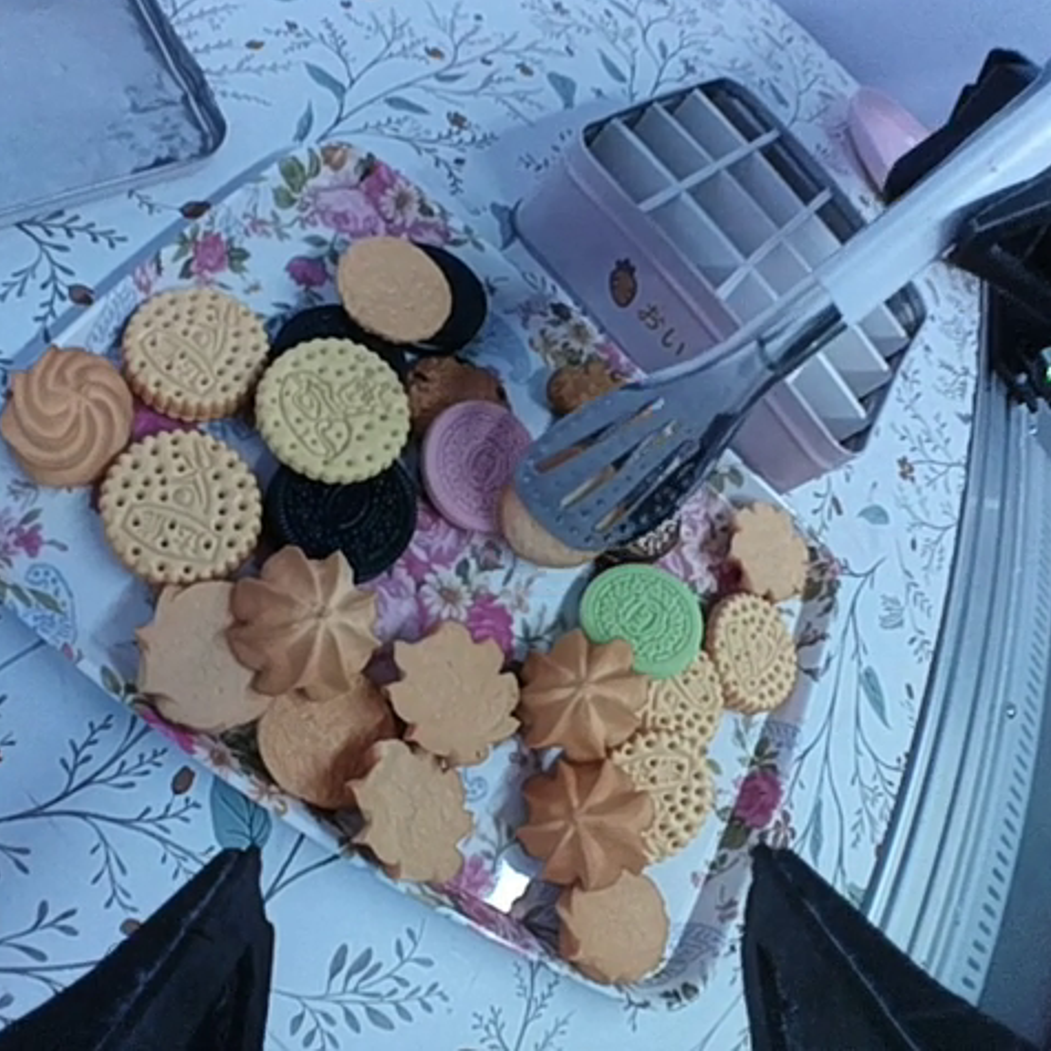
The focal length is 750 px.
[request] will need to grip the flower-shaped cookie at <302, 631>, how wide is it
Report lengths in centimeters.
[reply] Somewhere near 3.8 cm.
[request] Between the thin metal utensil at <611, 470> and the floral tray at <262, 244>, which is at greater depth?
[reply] Farther: the floral tray
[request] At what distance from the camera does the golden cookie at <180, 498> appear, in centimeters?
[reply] Close to 20.1 cm.
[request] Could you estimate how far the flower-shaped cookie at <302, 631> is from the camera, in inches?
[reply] Around 7.5 in.
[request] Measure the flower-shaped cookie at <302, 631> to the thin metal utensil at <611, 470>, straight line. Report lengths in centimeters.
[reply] They're about 9.7 cm apart.
